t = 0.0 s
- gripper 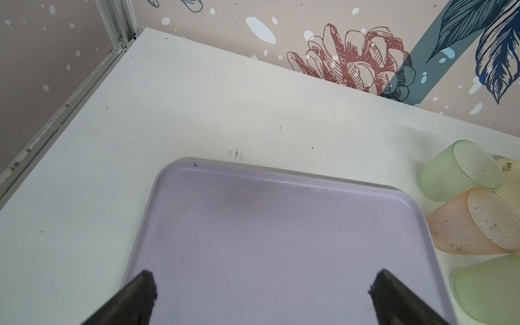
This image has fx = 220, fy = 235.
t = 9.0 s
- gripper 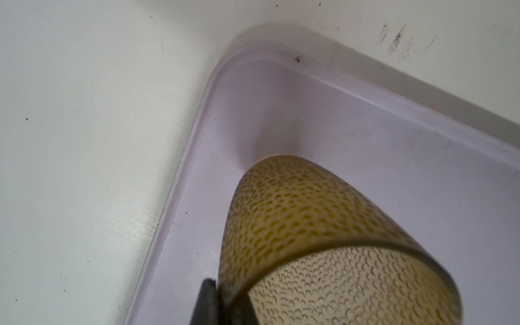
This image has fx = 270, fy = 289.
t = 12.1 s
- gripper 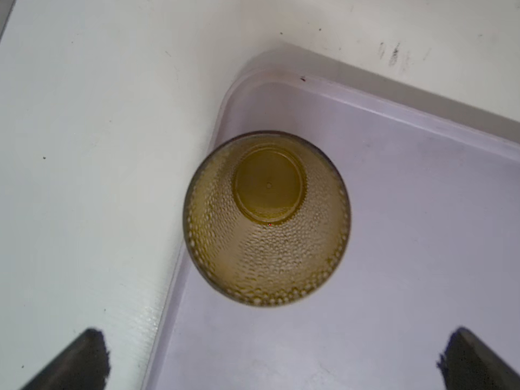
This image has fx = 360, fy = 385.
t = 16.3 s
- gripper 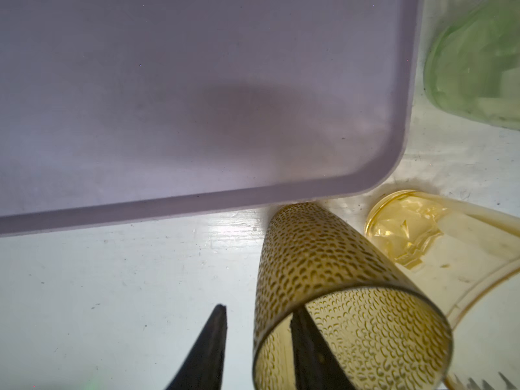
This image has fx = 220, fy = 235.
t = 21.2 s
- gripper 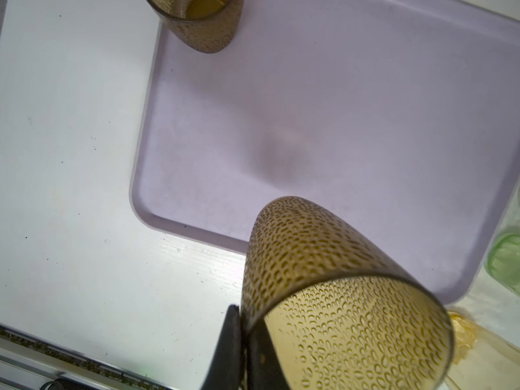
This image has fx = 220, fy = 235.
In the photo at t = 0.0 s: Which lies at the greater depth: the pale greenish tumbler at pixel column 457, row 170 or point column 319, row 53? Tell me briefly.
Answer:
Farther: point column 319, row 53
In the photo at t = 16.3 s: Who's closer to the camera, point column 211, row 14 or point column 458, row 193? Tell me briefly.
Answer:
Point column 211, row 14 is nearer the lens.
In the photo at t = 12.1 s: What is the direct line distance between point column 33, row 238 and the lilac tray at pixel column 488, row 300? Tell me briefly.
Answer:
My estimate is 30.3 cm.
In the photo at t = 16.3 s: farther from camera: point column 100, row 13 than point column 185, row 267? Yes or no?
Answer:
No
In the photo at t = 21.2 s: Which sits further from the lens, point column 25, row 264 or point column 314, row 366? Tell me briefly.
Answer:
Point column 25, row 264 lies farther out.
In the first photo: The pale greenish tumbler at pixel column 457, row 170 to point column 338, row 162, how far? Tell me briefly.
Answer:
Around 15.3 cm, point to point.
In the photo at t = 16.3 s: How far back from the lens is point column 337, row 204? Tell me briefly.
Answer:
Roughly 16.8 cm.
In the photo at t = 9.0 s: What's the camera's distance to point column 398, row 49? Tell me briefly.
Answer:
Looks like 16.7 cm.
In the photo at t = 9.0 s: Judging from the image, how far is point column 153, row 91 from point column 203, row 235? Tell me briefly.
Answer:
That's roughly 9.6 cm.
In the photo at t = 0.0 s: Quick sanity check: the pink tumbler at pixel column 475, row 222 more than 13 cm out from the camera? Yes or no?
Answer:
Yes
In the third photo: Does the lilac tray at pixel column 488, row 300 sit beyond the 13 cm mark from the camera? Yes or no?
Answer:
Yes
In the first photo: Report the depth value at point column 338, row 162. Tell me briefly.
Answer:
About 36.1 cm from the camera.
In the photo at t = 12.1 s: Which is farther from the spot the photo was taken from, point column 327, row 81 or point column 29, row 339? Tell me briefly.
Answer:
Point column 29, row 339 lies farther out.
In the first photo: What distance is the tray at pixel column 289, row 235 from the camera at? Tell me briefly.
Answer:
Roughly 29.1 cm from the viewpoint.
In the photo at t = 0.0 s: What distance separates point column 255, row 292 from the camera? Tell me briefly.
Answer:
That's 25.5 cm.
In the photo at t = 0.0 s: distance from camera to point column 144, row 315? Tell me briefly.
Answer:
It's about 9.0 cm away.
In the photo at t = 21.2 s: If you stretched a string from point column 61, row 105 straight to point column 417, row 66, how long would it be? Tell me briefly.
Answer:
36.0 cm or so.
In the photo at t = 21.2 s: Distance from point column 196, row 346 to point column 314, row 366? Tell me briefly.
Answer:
Looks like 20.9 cm.
